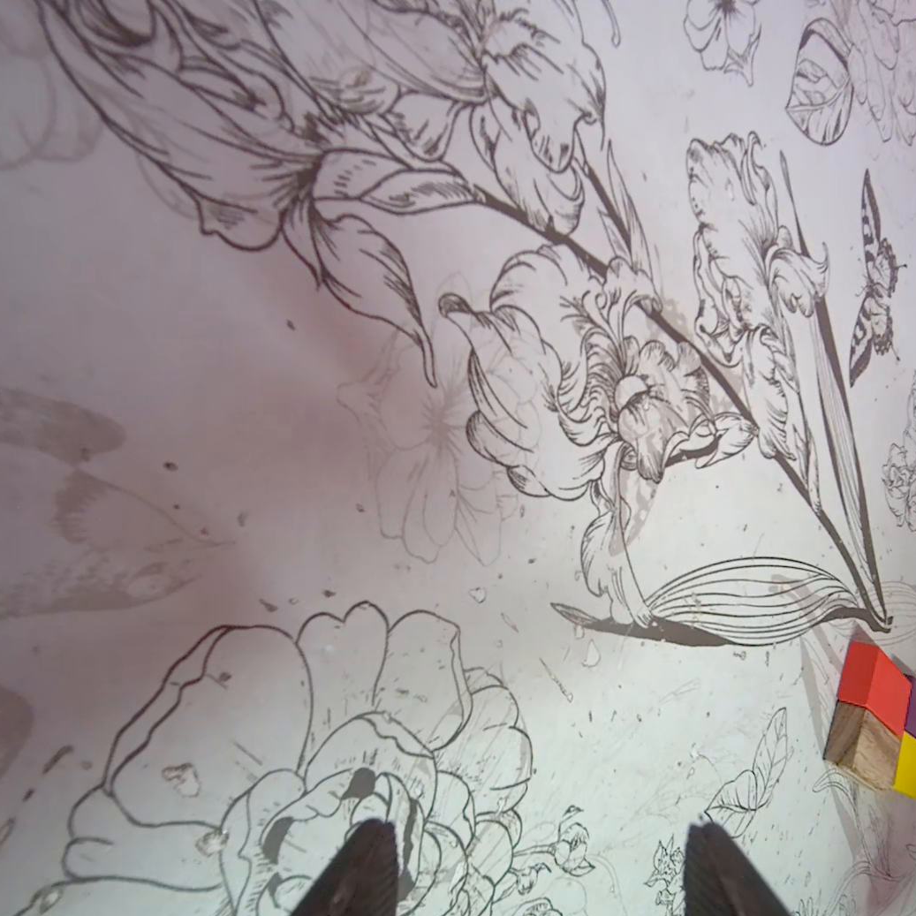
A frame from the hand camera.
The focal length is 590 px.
(1) Distance of the red block at [871, 678] from the lens? Measure in cm.
Solution: 30.1 centimeters
(2) How big is the sideways gap from the hand to the red block at [871, 678], and which way? Measure in cm.
Solution: 16.5 centimeters to the right
(3) How far is the yellow rectangular block at [912, 753] from the end effector fingertips? Measure in cm.
Solution: 34.2 centimeters
